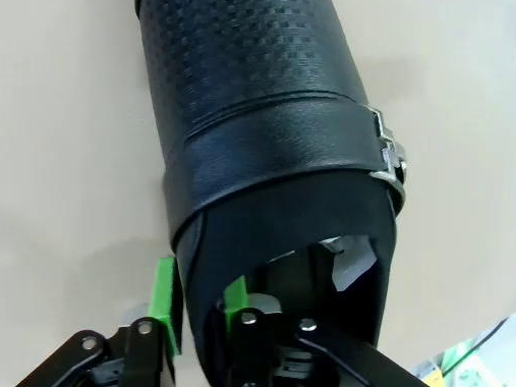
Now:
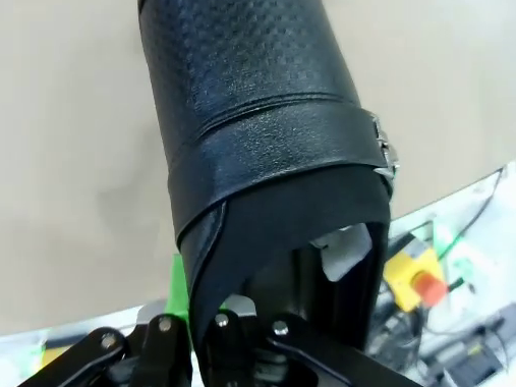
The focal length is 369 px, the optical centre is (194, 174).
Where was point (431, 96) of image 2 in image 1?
[474, 240]
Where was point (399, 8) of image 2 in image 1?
[457, 129]
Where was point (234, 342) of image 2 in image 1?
on the gripper
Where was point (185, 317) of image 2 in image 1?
on the gripper
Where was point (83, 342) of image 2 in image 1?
on the gripper
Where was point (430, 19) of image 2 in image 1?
[491, 142]
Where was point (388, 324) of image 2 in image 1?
out of view
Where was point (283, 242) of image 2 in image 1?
on the gripper
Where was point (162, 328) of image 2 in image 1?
on the gripper
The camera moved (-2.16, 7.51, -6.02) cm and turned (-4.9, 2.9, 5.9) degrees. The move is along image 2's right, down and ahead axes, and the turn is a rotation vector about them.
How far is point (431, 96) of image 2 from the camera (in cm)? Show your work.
Same point in image 1: (474, 240)
Lens distortion: too large to triangulate
Depth by eye ≈ 26.7 cm
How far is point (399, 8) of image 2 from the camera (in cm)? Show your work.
Same point in image 1: (457, 129)
Lens distortion: too large to triangulate
Depth by eye ≈ 24.2 cm
